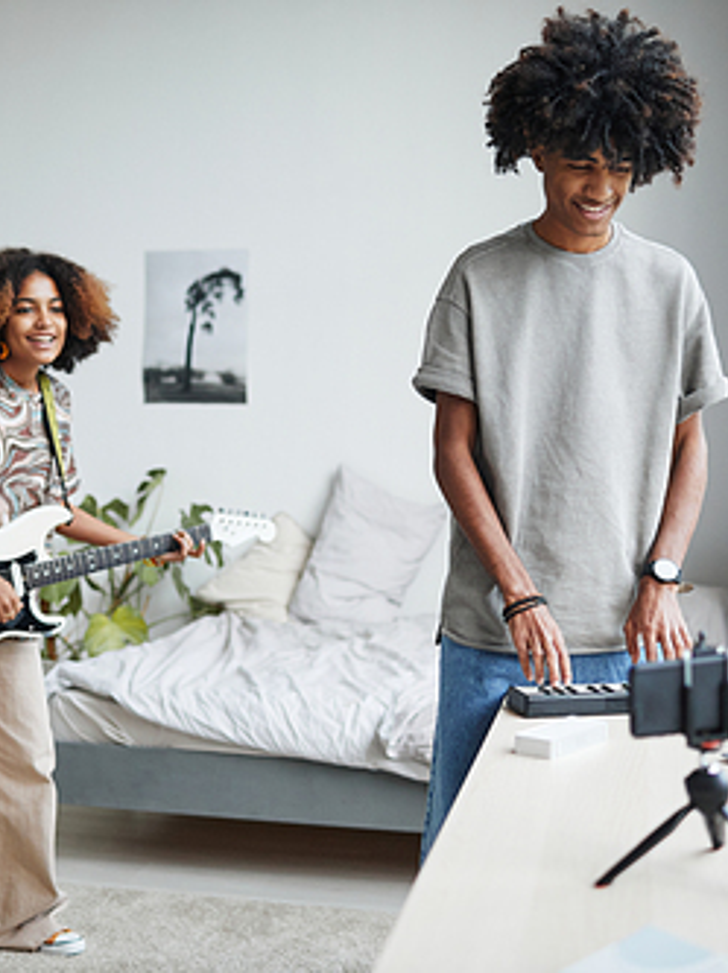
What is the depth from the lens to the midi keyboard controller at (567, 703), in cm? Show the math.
Edge pixels: (504, 703), (629, 699)
Actual size across the line of sight: about 14.7 cm
Apparent size = sqrt((629 - 504)^2 + (703 - 699)^2) = 125 px
Focal length: about 1190 px
Depth = focal length * actual size / apparent size = 1190 * 14.7 / 125 = 139.9 cm
